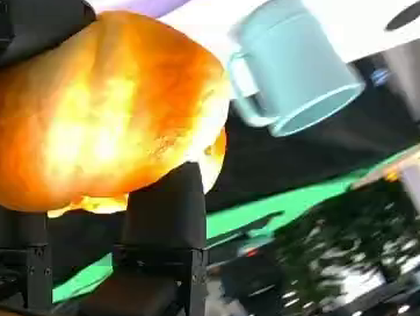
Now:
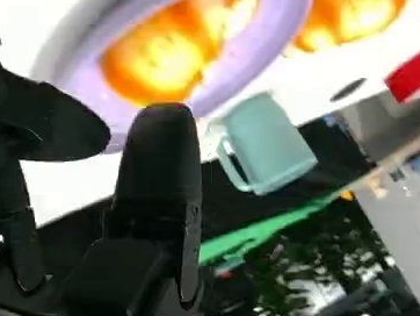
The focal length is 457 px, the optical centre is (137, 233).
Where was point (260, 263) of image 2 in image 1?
[292, 246]
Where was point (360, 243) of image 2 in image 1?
[403, 231]
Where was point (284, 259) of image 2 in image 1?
[319, 244]
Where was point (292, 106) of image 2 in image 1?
[335, 28]
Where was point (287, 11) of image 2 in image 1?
out of view
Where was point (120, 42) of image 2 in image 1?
out of view
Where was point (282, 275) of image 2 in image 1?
[316, 261]
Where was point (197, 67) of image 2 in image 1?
out of view
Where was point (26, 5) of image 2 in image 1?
out of view
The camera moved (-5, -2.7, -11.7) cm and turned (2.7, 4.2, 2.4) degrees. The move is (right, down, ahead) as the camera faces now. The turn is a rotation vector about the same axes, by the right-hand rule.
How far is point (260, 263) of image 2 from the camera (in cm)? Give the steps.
In image 1: (292, 246)
Lens distortion: small
Without the rotation = (292, 246) rotated by (-2.7, -4.2, -2.4) degrees = (257, 261)
Shift in x = 257 - 260 = -3 px, too small to triangulate
Depth ≈ 408.9 cm
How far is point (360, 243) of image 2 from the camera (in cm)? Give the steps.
In image 1: (403, 231)
Lens distortion: small
Without the rotation = (403, 231) rotated by (-2.7, -4.2, -2.4) degrees = (360, 242)
Shift in y = 242 - 243 = -1 px, too small to triangulate
Depth ≈ 408.8 cm
